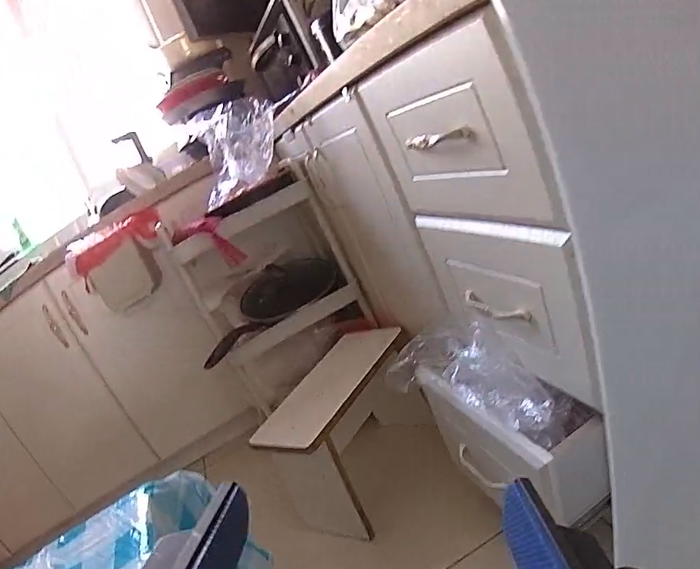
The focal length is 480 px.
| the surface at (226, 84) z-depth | 142.0 centimetres |
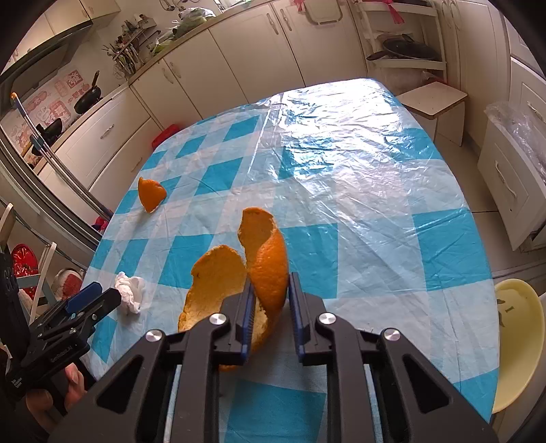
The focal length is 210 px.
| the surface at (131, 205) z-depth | 31.0 centimetres |
